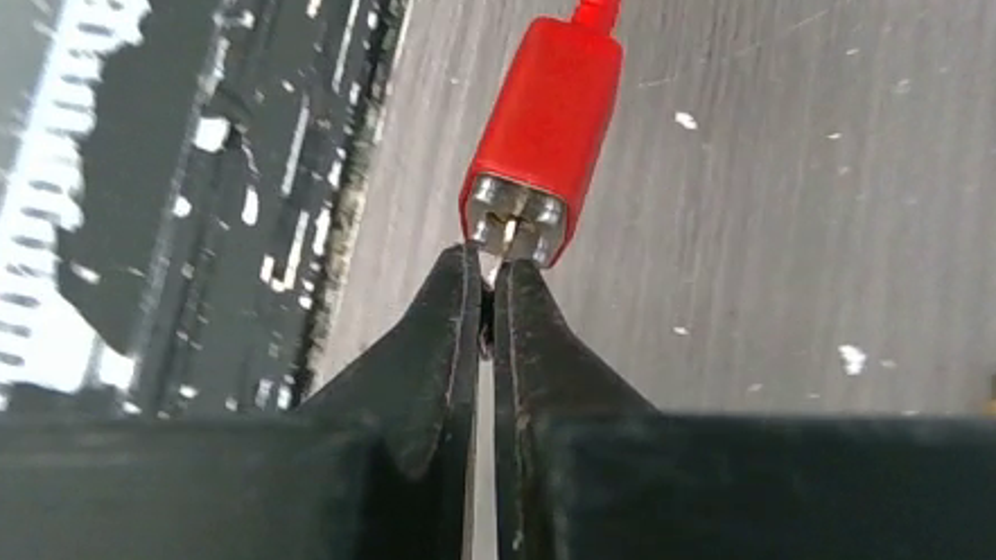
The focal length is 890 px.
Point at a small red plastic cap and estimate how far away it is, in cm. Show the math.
Location: (529, 175)
Edges: (489, 123), (598, 159)
Span in pixels = √((598 - 489)² + (159 - 123)²) = 115 px
Actual span ≈ 1.8 cm
Distance = focal length · actual span / span in pixels = 890 · 1.8 / 115 = 13.9 cm
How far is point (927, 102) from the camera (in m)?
0.338
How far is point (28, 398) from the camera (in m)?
0.329
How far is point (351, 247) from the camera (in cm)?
33.9
